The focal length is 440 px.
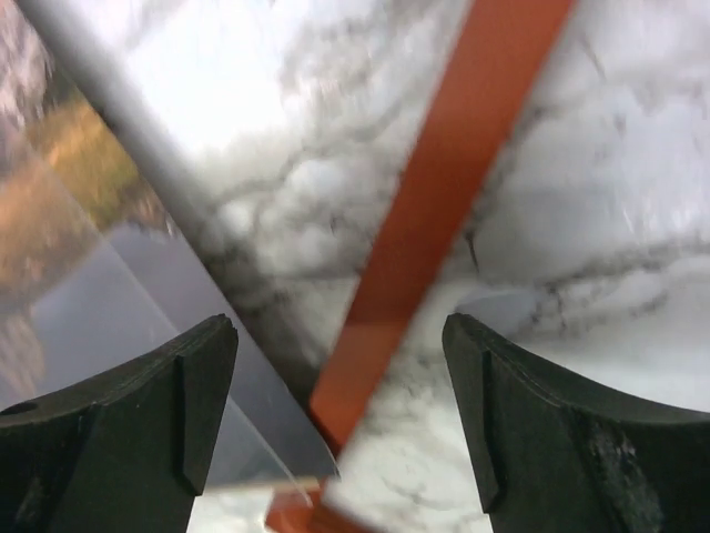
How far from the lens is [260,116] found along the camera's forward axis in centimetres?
14.2

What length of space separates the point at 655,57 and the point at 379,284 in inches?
3.57

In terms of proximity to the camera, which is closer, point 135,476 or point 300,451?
point 135,476

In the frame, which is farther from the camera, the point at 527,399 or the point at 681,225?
the point at 681,225

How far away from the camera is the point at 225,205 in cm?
16.4

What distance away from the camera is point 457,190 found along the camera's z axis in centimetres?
11.8

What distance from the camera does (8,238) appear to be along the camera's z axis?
0.213 meters

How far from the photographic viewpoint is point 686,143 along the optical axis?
0.105 meters

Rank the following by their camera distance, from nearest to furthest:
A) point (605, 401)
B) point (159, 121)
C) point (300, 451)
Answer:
point (605, 401) → point (159, 121) → point (300, 451)

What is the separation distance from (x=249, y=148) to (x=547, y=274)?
10.6cm

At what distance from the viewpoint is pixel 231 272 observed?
6.99 inches

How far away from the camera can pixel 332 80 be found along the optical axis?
12.9 cm

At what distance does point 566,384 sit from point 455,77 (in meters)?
0.075

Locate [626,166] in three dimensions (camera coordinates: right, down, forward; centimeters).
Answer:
(6.9, -2.7, 11.2)

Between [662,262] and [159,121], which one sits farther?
[159,121]

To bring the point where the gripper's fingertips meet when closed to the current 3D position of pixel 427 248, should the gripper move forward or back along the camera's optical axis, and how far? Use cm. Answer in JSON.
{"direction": "back", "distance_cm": 2.1}

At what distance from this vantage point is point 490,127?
0.357 feet

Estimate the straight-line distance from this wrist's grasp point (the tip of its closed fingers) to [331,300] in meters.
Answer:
0.019

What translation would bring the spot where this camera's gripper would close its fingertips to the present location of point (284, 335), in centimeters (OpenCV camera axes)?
(-2.5, 0.8, 3.4)

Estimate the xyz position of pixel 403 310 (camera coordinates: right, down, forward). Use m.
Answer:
(0.014, 0.013, 0.139)

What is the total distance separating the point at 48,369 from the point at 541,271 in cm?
28.4

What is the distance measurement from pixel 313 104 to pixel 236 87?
2.8 centimetres

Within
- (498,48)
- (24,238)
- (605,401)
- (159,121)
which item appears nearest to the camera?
(605,401)

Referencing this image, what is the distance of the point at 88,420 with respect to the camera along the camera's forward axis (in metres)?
0.069

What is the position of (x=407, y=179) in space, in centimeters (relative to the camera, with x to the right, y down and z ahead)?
(1.4, -2.5, 12.1)

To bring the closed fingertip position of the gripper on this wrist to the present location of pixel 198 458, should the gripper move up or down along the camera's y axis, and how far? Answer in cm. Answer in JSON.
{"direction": "down", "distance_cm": 3.0}

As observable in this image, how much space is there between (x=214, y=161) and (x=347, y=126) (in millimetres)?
54
